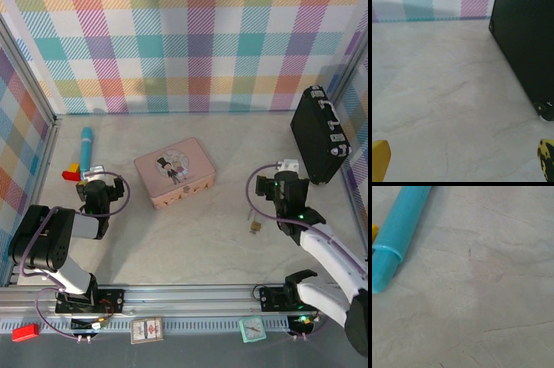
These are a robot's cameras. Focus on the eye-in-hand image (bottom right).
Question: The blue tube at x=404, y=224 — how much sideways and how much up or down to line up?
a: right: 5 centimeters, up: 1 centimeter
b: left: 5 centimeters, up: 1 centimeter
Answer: b

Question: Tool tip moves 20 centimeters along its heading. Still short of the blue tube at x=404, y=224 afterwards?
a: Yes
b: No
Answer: b

